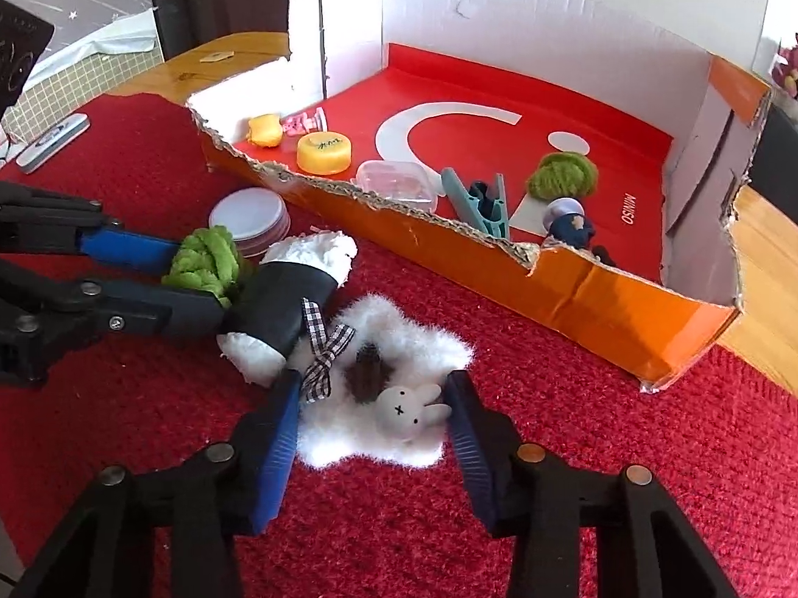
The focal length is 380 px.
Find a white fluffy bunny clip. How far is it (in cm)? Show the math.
Location: (407, 411)
Edge pixels: (381, 422), (439, 395)
Apparent size = sqrt((439 - 381)^2 + (422 - 395)^2) = 64 px
Actual size: about 1.9 cm
Depth = focal length * actual size / apparent size = 380 * 1.9 / 64 = 11.3 cm
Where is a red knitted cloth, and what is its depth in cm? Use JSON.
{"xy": [376, 581], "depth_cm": 8.5}
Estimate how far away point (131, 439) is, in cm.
11.3
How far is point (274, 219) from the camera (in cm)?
16.0
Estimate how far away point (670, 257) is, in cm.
14.7
